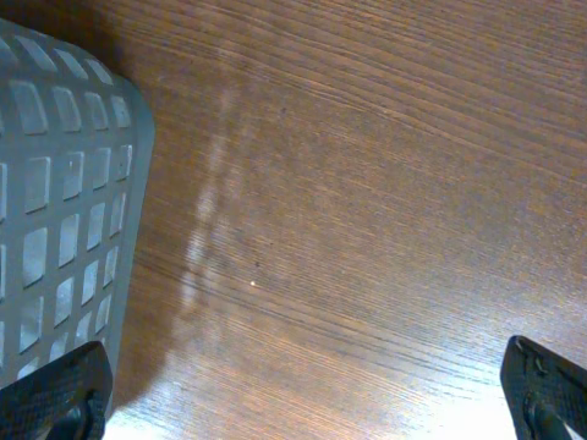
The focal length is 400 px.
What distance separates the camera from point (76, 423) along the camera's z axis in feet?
0.28

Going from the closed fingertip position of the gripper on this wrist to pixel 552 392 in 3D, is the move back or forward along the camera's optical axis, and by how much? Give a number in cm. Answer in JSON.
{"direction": "back", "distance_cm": 2.1}

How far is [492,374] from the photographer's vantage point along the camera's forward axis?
10.72 inches

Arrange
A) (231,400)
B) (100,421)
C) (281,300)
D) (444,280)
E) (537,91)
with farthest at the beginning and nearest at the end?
(231,400) > (281,300) > (444,280) > (537,91) > (100,421)

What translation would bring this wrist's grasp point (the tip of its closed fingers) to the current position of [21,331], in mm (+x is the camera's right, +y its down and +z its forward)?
(-128, 18, 91)

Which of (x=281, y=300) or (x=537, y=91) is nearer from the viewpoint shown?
(x=537, y=91)

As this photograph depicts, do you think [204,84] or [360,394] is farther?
[360,394]

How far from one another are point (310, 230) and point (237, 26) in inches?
5.49

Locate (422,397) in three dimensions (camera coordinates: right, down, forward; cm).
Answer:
(9.6, 13.2, 28.9)

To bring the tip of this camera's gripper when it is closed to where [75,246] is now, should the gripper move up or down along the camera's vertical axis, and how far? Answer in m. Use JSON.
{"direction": "up", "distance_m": 0.020}

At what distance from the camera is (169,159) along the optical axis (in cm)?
28.5

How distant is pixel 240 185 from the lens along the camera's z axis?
0.28 meters

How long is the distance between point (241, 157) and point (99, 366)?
7.69 inches

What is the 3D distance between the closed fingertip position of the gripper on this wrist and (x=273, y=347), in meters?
0.22

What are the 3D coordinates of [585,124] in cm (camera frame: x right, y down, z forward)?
(16.8, -5.6, 22.1)

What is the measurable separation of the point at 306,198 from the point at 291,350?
119 millimetres

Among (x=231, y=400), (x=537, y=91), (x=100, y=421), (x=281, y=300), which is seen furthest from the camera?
(x=231, y=400)

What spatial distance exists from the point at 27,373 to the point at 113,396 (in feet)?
0.58

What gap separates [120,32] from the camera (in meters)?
0.27

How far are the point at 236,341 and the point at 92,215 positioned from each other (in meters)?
0.15

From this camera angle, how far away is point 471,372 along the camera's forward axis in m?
0.28

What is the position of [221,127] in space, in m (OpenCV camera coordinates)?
(-0.048, -0.062, 0.270)

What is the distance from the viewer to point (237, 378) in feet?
1.06

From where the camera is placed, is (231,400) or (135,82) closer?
(135,82)

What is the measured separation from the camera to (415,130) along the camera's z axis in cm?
24.3

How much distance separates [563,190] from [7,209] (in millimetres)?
285

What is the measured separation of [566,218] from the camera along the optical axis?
0.23 metres
